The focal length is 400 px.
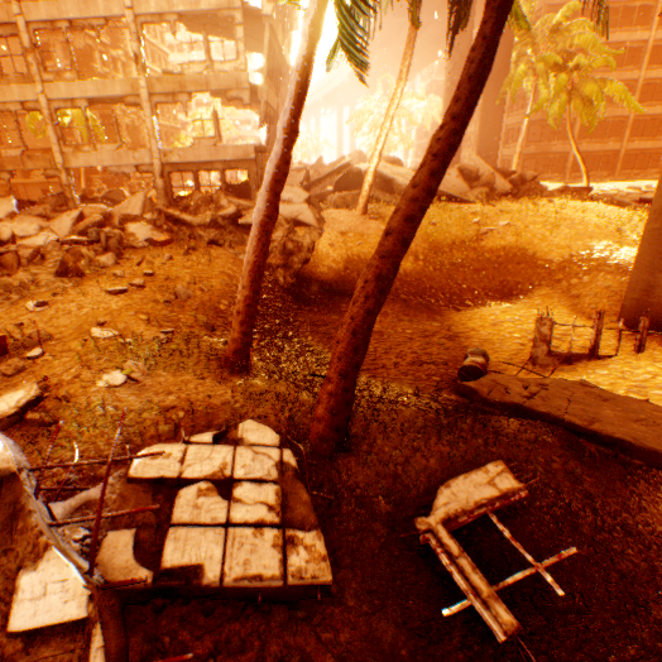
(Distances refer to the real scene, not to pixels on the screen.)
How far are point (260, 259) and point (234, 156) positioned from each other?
15859mm

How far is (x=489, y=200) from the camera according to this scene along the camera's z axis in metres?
22.3

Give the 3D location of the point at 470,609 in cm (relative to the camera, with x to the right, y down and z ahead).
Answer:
(141, 285, 403)

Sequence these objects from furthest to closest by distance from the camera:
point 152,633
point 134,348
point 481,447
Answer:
point 134,348 > point 481,447 > point 152,633

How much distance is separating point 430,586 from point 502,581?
28.4 inches

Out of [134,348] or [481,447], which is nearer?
[481,447]

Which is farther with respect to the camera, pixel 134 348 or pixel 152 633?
pixel 134 348

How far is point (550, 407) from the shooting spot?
6.99 m

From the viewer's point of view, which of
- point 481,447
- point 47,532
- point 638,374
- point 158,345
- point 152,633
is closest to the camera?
point 47,532

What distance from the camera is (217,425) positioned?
5596mm

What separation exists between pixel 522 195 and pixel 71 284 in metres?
23.2

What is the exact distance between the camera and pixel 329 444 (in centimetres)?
530

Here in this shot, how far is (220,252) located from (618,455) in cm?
1230

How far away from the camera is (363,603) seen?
391 cm

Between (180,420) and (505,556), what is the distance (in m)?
4.46

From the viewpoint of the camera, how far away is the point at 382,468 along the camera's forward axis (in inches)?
213

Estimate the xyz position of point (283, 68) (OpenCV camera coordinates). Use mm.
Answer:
(-3123, -16598, 26780)

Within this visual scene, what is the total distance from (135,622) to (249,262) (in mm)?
5475

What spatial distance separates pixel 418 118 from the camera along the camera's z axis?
72321 mm

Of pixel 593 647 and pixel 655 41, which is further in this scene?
pixel 655 41

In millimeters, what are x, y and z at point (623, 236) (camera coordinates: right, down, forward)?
(11863, -3762, 17435)

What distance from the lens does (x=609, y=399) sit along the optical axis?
779 cm

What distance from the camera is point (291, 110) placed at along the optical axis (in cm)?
690
